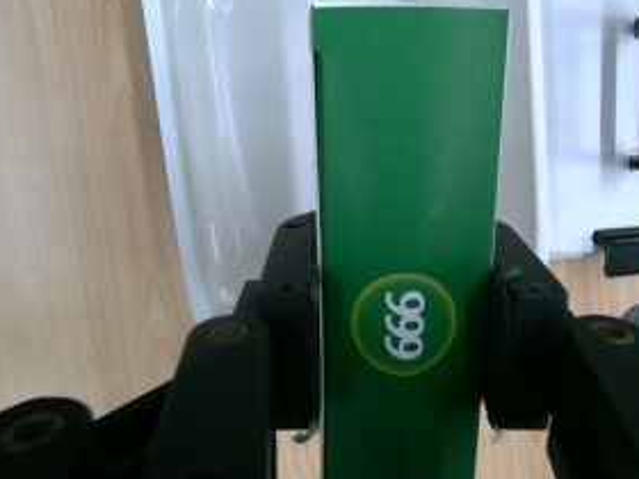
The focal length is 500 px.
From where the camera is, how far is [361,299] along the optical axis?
3.32 inches

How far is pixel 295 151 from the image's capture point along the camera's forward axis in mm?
346

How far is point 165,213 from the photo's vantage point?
13.64 inches

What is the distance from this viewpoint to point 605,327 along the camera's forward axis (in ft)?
0.239

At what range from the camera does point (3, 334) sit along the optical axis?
349mm

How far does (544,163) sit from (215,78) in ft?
0.704

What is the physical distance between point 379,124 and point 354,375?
0.142 ft

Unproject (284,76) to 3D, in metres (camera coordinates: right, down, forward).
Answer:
(-0.023, -0.111, 0.337)

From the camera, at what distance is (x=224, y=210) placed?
13.73 inches

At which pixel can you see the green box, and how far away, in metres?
(411, 238), 0.082 metres

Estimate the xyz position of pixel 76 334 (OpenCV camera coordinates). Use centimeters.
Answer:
(-16.7, 6.5, 35.4)

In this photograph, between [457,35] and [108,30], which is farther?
[108,30]

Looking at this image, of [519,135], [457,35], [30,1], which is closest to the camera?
[457,35]

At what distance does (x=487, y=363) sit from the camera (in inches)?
3.35

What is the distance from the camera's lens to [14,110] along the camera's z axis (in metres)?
0.326

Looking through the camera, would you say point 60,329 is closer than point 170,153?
No

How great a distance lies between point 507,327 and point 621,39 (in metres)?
0.352
